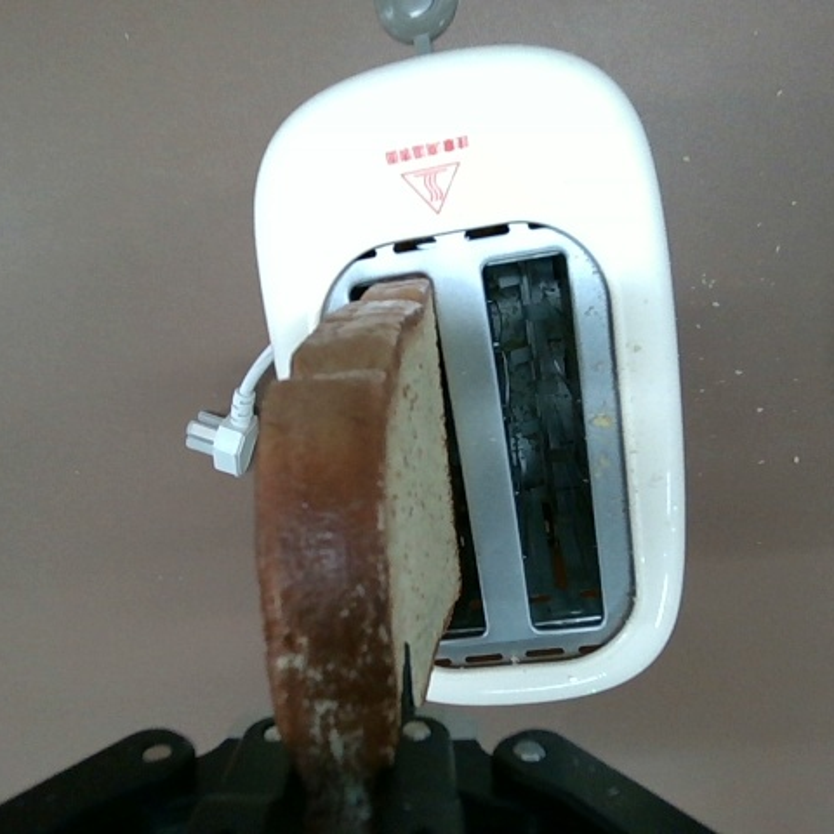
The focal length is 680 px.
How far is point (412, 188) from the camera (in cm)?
19.5
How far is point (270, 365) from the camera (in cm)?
38.3
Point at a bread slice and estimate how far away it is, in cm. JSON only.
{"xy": [355, 508], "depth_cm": 9.8}
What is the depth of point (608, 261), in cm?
19.6
